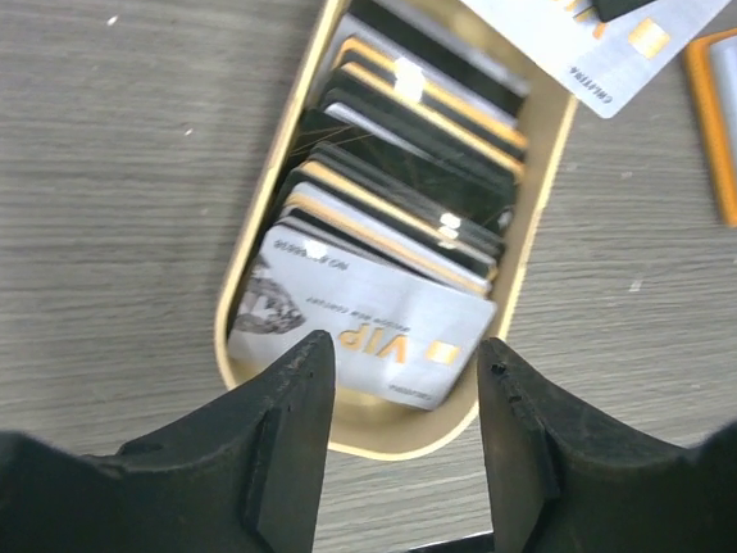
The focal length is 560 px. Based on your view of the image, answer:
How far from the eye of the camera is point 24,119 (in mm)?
200

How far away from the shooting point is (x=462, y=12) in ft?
0.764

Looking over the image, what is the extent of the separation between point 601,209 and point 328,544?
0.203 meters

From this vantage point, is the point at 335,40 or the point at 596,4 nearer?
the point at 596,4

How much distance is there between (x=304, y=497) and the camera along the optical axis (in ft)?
0.362

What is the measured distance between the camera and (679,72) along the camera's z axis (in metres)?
0.284

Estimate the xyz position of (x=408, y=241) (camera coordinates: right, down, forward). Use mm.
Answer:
(15, -13, 205)

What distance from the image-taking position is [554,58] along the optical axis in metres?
0.173

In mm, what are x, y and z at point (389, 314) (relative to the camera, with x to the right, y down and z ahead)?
(8, 14, 202)

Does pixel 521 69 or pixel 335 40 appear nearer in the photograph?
pixel 335 40

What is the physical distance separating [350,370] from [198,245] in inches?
2.96

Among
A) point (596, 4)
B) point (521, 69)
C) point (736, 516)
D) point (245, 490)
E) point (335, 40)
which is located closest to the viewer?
point (736, 516)

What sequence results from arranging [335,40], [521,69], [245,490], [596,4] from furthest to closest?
[521,69], [335,40], [596,4], [245,490]

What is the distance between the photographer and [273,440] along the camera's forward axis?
0.285ft

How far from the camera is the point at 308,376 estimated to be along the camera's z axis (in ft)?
0.376

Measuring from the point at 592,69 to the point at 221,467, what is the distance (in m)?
0.166

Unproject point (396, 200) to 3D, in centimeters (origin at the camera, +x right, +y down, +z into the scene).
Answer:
(1.1, -2.8, 20.5)

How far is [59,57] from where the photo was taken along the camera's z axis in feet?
0.664

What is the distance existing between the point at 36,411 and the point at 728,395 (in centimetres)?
33.9

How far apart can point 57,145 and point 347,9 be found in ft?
0.383

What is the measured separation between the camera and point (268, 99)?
0.223 meters

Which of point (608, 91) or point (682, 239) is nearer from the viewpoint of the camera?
point (608, 91)

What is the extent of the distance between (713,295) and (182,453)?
0.311m
